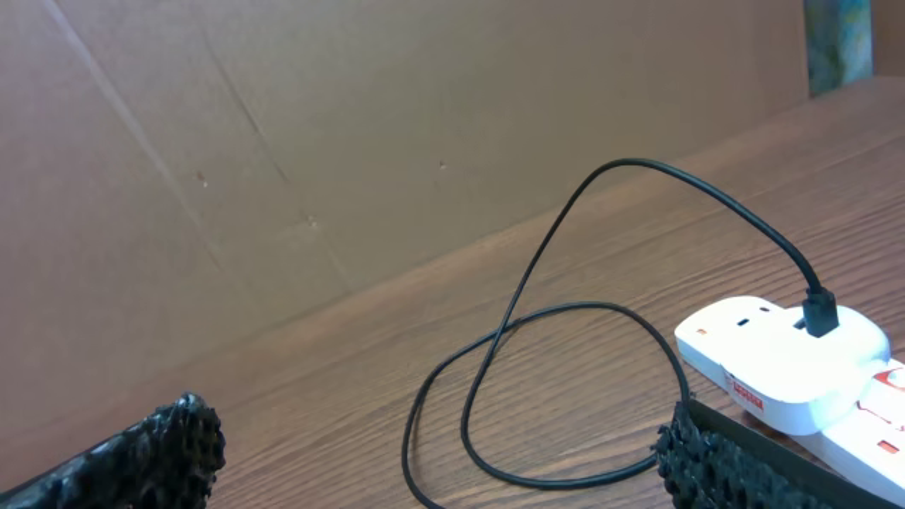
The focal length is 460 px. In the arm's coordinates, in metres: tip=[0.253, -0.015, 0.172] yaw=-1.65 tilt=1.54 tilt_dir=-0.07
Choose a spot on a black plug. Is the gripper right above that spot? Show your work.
Black plug: at (822, 317)
Where the gripper would land: below the image
Gap right in the image ~ 0.146 m
Gap up in the image ~ 0.117 m
Image right, in the arm's axes = (cos(yaw), sin(yaw)) = (cos(-1.65), sin(-1.65)) = (-0.079, -0.997)
Image up, in the arm's axes = (-sin(yaw), cos(yaw)) = (0.997, -0.079)
Move = gap right * image right + gap up * image up = 0.146 * (-0.079, -0.997) + 0.117 * (0.997, -0.079) = (0.105, -0.155) m
Target = tip + move = (0.253, -0.015) + (0.105, -0.155) = (0.358, -0.170) m
Length of the move = sqrt(0.105**2 + (-0.155)**2) = 0.187 m
Lined up (within 0.02 m)? 0.187 >= 0.02, so no
